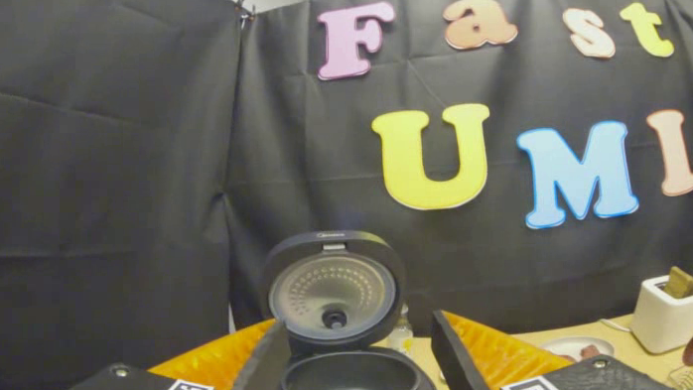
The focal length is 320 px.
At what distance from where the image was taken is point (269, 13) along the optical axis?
1.197 meters

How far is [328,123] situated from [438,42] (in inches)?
19.68

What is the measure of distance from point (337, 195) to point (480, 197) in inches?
17.03

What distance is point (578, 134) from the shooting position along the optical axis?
754 millimetres

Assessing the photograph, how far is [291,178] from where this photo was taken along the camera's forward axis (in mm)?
1040

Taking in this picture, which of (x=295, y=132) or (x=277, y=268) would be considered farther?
(x=295, y=132)

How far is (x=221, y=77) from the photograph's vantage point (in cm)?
110.2

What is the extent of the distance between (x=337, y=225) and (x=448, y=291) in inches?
16.08

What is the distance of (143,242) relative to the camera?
78.4cm

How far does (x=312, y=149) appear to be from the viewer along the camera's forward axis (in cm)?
102.8

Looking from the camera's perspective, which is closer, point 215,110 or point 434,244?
point 434,244

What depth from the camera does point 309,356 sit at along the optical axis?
50.6cm

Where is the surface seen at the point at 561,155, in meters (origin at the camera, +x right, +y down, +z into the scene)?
(0.631, -0.116, 0.771)

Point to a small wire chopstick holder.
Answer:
(687, 377)

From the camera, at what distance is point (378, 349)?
53.1cm

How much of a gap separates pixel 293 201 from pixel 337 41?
0.686 m

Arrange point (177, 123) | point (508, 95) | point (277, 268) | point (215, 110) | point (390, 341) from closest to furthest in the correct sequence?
point (277, 268)
point (390, 341)
point (508, 95)
point (177, 123)
point (215, 110)

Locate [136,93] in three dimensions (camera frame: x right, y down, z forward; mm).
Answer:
(-658, -331, 777)
